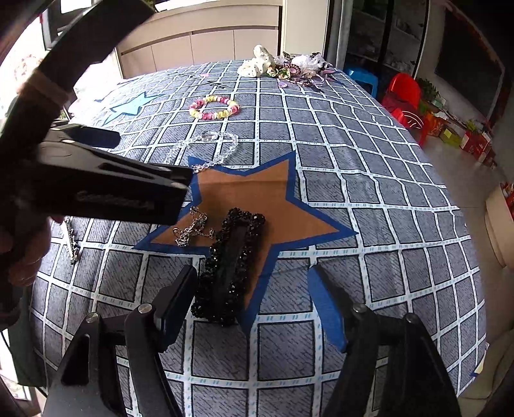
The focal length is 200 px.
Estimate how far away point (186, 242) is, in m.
0.133
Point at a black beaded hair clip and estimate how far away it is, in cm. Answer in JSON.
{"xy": [222, 287], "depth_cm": 11.6}
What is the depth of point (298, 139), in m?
0.203
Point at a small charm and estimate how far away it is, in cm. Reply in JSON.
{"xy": [199, 220], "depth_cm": 14.4}
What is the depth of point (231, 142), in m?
0.198
